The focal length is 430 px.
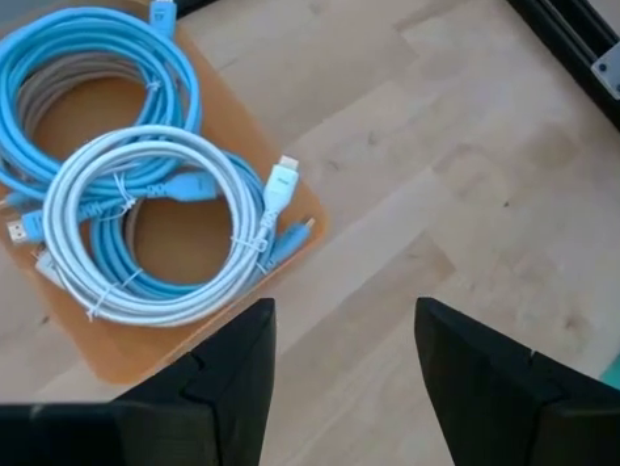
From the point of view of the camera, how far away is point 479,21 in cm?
49.3

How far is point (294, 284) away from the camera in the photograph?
0.364 m

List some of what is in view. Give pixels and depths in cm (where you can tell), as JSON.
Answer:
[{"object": "white plug", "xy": [281, 175], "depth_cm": 30.4}, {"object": "orange tray", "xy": [165, 351]}, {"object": "white coil", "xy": [165, 309], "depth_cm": 27.6}]

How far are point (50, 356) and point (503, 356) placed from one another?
1.093 feet

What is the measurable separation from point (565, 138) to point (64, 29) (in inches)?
19.47

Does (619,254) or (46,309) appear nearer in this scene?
(46,309)

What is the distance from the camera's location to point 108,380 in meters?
0.308

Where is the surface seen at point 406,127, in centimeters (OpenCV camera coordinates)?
(9.8, -10.6, 43.2)

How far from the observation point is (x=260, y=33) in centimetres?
41.9

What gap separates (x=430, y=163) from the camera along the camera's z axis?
1.402 feet

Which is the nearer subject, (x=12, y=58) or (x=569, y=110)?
(x=12, y=58)

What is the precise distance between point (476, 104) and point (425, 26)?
104mm

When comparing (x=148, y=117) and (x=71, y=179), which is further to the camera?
(x=148, y=117)

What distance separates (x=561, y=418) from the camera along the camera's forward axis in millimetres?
54

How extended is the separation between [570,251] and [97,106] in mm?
478

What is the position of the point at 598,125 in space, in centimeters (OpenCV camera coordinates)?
(33.6, -12.5, 49.5)

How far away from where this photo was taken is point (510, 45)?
0.495 m

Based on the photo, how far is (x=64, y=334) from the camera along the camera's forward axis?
31.5 cm
